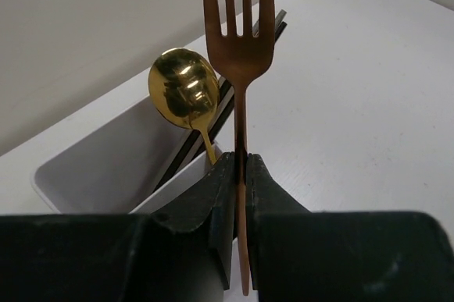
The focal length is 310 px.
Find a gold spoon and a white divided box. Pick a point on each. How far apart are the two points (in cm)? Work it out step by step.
Gold spoon: at (185, 91), depth ~ 17.0 cm
White divided box: at (94, 161), depth ~ 18.9 cm
Gap in the image plane ~ 7.4 cm
Depth gap = 18.9 - 17.0 = 1.9 cm
Distance = sqrt(gap in the image plane**2 + depth gap**2) = sqrt(7.4**2 + 1.9**2) = 7.6 cm
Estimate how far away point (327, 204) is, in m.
0.305
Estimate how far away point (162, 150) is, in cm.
22.7
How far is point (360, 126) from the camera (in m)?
0.366
